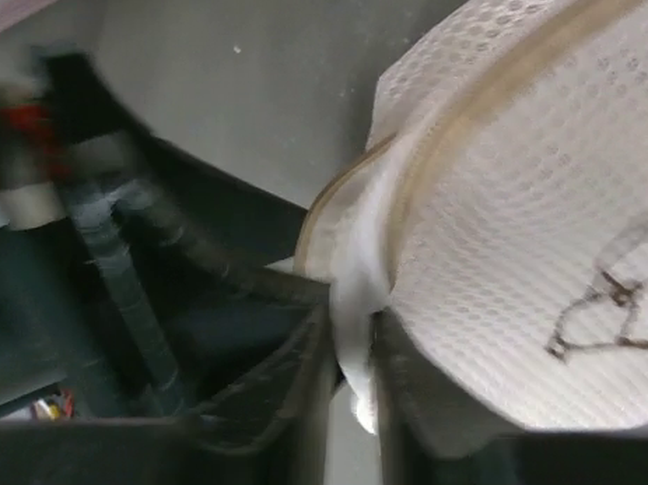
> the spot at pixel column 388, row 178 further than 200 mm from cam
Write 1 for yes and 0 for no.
0
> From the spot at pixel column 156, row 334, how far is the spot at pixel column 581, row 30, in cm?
11.5 cm
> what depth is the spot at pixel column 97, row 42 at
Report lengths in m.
0.332 m
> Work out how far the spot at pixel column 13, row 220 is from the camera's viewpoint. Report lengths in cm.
12.8 cm
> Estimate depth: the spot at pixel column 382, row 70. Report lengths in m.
0.229 m
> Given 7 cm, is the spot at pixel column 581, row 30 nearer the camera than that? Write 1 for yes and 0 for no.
0
